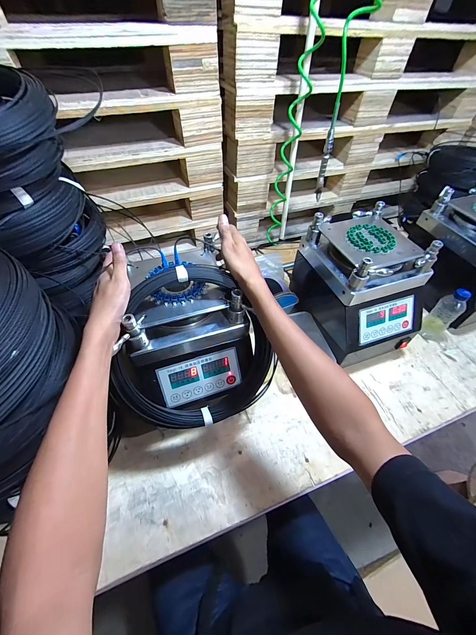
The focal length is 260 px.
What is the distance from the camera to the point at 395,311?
0.60m

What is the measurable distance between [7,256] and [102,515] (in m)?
0.34

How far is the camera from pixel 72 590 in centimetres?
21.4

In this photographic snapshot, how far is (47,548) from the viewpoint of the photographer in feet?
0.73

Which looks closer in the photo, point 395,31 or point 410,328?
point 410,328

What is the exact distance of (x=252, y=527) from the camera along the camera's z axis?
3.420ft

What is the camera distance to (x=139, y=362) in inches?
17.18

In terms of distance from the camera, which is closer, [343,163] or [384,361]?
[384,361]

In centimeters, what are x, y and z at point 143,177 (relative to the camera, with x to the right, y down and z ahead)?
(-32.9, -48.7, 89.6)

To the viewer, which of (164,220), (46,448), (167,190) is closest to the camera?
(46,448)

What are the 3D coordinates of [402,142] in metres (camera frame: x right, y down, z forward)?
(0.773, -0.820, 1.205)

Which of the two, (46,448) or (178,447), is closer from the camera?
(46,448)

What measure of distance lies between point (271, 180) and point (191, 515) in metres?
0.98

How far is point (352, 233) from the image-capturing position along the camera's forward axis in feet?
1.93

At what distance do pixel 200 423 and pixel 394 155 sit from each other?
126.9 cm

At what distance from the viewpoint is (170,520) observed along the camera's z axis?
1.543 feet

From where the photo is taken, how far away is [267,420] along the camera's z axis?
0.59 meters

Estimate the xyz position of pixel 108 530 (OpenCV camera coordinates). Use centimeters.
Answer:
(-23.3, 38.2, 46.2)

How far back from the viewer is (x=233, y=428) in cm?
57.7

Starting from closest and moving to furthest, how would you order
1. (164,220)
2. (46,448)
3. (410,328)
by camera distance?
(46,448) → (410,328) → (164,220)

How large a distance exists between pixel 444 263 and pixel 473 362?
0.30 metres

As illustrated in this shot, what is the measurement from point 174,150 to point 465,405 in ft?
3.39

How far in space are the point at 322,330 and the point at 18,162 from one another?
70.7 cm
